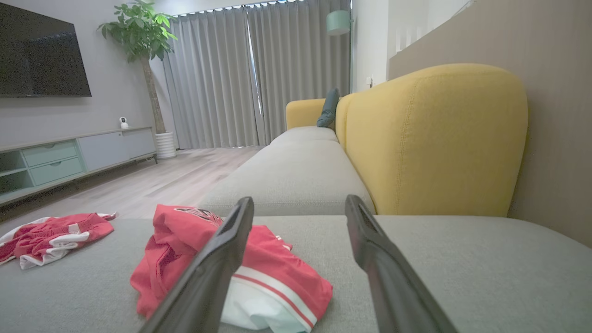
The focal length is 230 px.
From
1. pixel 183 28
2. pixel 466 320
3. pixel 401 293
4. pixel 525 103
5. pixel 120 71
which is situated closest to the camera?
pixel 401 293

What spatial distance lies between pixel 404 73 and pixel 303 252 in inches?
55.41

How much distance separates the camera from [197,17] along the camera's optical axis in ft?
11.034

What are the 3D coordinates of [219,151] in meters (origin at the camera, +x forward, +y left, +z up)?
(3.683, 1.236, 0.554)

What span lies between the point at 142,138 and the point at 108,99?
580 mm

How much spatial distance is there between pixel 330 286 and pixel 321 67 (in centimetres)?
373.4

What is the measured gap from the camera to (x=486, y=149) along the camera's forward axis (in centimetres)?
50.3

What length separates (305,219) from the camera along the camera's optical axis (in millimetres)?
480

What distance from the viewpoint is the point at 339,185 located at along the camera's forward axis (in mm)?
735

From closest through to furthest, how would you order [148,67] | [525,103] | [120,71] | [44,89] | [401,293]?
[401,293] → [525,103] → [44,89] → [120,71] → [148,67]

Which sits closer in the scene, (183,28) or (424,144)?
(424,144)

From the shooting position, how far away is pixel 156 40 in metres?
2.832

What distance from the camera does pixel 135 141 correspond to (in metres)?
2.653

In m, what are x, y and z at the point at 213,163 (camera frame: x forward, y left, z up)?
(2.761, 1.000, 0.258)

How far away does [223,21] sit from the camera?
10.990 ft

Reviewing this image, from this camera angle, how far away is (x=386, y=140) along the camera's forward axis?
607 millimetres

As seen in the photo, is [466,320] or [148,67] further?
[148,67]

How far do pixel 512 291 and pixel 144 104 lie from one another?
13.217ft

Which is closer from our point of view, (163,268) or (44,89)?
(163,268)

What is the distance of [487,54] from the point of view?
2.133ft

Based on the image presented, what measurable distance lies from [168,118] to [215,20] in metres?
1.682

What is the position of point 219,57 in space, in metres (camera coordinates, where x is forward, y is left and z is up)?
(3.518, 1.192, 1.990)

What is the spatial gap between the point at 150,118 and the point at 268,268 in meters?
3.882
